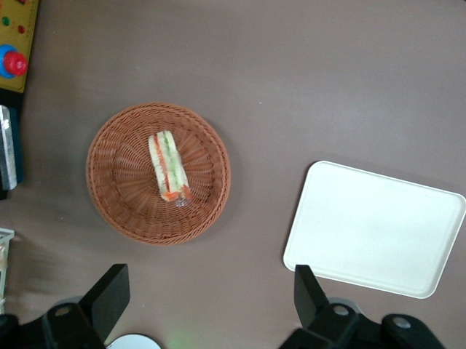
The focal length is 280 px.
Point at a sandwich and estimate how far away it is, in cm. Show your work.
Location: (168, 166)
Endpoints: (154, 170), (181, 163)
Span in the image = √((181 − 154)² + (170 − 163)²) = 28 px
Actual span ≈ 5.1 cm
Depth = focal length × actual span / span in the image = 280 × 5.1 / 28 = 51.0 cm
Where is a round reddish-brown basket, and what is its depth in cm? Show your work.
Location: (124, 188)
Endpoints: (86, 173), (230, 173)
Span in the image = 230 − 86 = 144 px
Actual span ≈ 29.2 cm
Depth = focal length × actual span / span in the image = 280 × 29.2 / 144 = 56.8 cm
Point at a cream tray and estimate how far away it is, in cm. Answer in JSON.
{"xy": [374, 228], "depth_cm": 64.9}
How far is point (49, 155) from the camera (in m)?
0.614
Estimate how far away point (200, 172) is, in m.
0.608
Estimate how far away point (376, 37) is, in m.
0.583
